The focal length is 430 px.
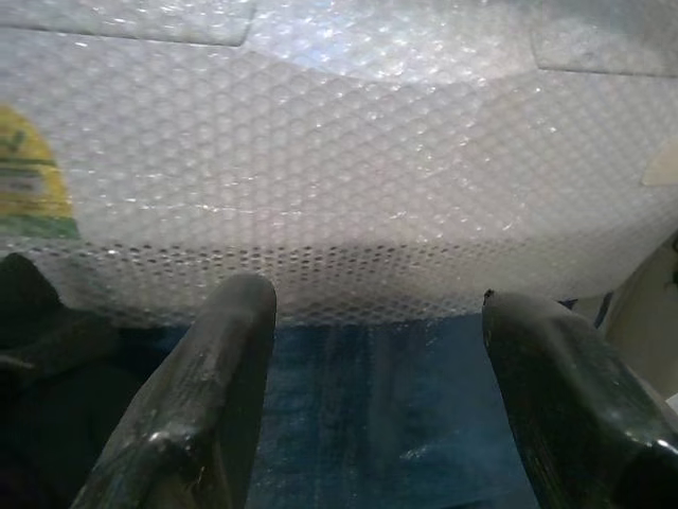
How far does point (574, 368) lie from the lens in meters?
0.064

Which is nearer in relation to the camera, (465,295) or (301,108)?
(301,108)

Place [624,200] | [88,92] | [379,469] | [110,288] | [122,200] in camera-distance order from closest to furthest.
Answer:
1. [88,92]
2. [122,200]
3. [110,288]
4. [624,200]
5. [379,469]

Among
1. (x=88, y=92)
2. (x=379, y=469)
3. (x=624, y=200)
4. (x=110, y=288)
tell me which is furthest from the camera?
(x=379, y=469)

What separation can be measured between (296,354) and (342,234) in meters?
0.108

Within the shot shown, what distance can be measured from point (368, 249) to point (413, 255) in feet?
0.097

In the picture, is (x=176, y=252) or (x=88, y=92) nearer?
(x=88, y=92)

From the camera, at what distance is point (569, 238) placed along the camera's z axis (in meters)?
0.286

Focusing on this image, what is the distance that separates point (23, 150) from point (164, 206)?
0.202 feet

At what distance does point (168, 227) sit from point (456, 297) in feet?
0.618

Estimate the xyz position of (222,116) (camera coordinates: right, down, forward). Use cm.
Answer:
(-5.4, -5.9, 19.2)

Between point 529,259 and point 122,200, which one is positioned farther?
point 529,259

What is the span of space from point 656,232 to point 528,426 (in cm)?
31.1

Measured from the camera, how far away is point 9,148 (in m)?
0.187

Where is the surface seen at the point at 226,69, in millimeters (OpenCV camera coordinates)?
(-50, -76, 182)

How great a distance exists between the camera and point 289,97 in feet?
0.632

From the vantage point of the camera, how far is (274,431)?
343 mm

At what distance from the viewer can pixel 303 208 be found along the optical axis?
0.226 metres

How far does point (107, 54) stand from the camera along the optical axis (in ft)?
0.560

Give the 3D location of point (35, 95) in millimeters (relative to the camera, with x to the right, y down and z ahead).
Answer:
(-125, -62, 175)

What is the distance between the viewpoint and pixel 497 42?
20.1 centimetres

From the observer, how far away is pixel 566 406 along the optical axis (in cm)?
6.4

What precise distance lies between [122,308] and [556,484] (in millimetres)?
245
